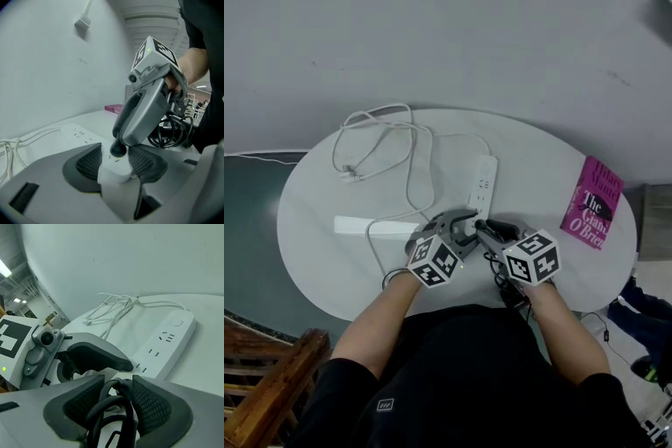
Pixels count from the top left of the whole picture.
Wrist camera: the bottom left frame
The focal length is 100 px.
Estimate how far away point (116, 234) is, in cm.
27.0
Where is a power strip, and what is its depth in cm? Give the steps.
Pixel: (167, 336)
Edge pixels: (151, 334), (180, 354)
Size in pixels = √((180 − 151)² + (354 − 334)²) = 35 px
Real size ≈ 5.5 cm
Distance from the camera = focal length × real size / size in pixels = 100 × 5.5 / 35 = 15.7 cm
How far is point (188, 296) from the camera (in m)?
0.251
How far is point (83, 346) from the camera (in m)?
0.140
